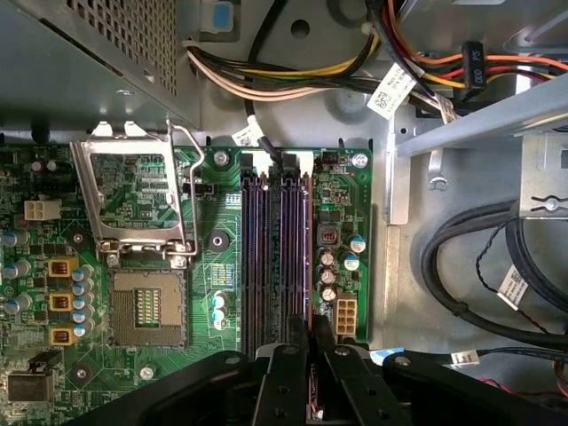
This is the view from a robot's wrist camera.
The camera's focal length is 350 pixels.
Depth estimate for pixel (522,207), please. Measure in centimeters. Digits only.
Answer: 14.1
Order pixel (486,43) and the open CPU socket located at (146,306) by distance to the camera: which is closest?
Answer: pixel (486,43)
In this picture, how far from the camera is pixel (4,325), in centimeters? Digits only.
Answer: 18.9
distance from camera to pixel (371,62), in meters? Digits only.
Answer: 0.178
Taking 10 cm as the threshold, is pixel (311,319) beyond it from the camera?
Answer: Yes.
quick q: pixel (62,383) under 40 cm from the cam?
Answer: Yes.
